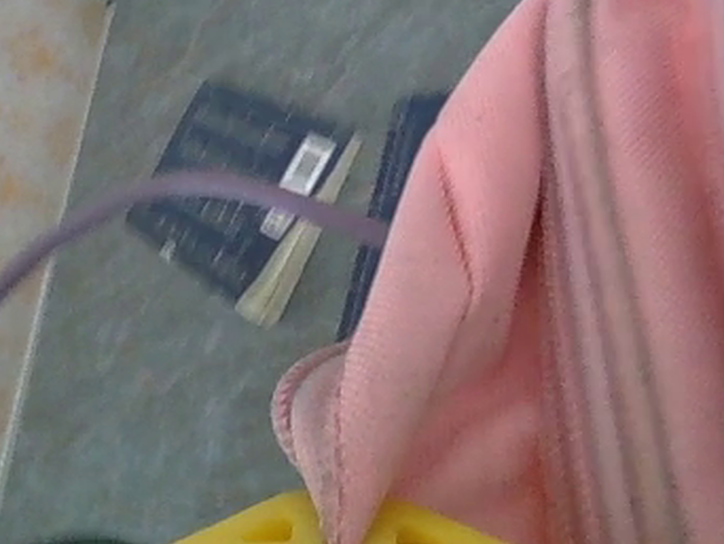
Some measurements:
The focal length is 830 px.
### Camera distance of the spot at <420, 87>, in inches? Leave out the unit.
19.4

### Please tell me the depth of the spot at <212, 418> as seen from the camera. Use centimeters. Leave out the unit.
54.1

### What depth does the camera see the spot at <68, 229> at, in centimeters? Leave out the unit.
69.5

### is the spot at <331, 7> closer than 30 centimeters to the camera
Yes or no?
no

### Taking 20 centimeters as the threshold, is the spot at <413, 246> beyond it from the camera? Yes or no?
no

